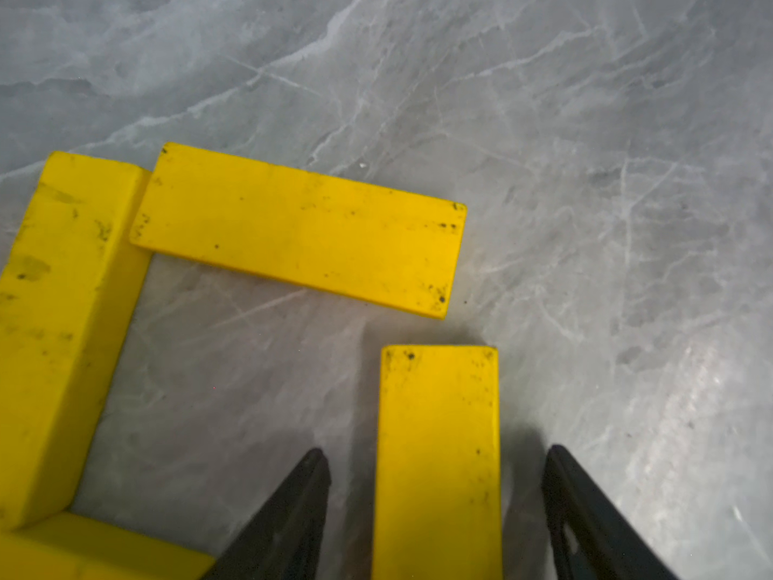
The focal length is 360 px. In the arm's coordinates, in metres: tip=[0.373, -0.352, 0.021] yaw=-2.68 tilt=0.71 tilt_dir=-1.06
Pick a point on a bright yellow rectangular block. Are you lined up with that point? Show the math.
Bright yellow rectangular block: pixel (20, 421)
Spot straight below the gripper: (439, 465)
Error right in the image: about -0.106 m
Error up in the image: about 0.011 m
Image right, in the arm's axes = (cos(yaw), sin(yaw)) = (cos(-2.68), sin(-2.68)) = (-0.895, -0.445)
Image up, in the arm's axes = (-sin(yaw), cos(yaw)) = (0.445, -0.895)
Move = error right * image right + error up * image up = -0.106 * (-0.895, -0.445) + 0.011 * (0.445, -0.895) = (0.100, 0.037) m
Goal = tip + move = (0.373, -0.352) + (0.100, 0.037) = (0.473, -0.315) m
Distance to move = sqrt(0.100^2 + 0.037^2) = 0.107 m
Lined up (within 0.02 m)? 0.107 >= 0.02, so no
